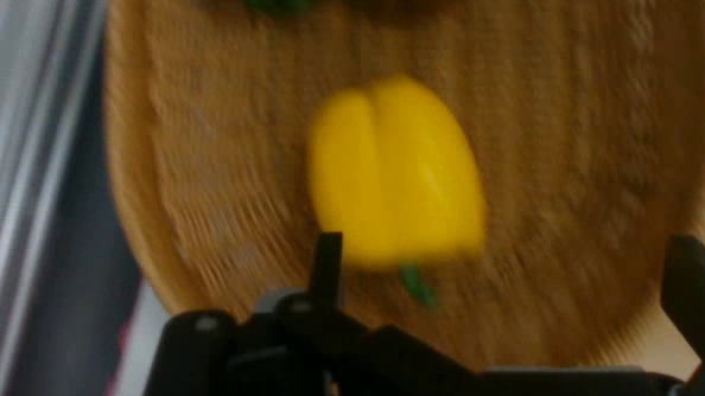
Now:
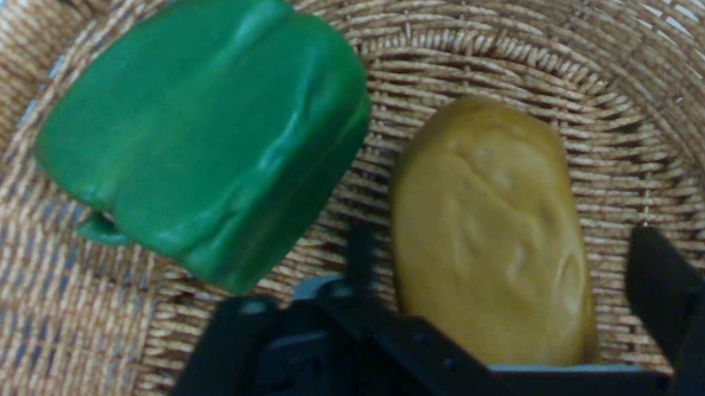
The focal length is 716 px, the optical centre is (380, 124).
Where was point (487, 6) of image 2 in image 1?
out of view
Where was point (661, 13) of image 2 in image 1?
out of view
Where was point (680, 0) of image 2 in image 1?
out of view
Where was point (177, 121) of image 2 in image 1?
out of view
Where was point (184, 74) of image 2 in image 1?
out of view
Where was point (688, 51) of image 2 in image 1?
out of view
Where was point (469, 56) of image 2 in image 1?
out of view
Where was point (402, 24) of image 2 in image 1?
out of view
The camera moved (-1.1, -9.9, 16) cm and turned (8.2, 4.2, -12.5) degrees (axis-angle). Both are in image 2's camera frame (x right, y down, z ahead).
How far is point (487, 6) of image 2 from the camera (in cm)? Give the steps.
In image 1: out of view, so can't triangulate
Depth by eye ≈ 21.4 cm
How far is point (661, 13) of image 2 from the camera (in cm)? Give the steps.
In image 1: out of view, so can't triangulate
Depth by eye ≈ 19.6 cm
